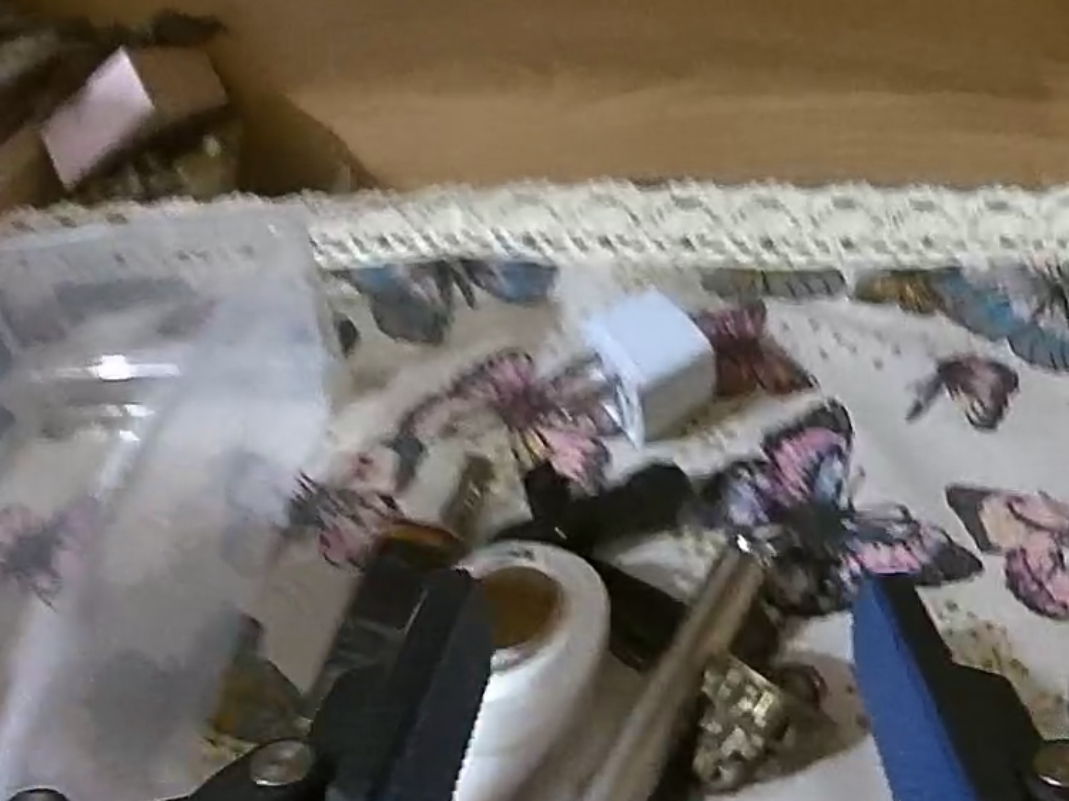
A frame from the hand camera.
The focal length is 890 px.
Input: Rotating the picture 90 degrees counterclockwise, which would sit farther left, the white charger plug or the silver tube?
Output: the white charger plug
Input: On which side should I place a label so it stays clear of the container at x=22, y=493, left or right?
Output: right
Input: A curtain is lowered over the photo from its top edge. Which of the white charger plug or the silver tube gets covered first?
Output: the white charger plug
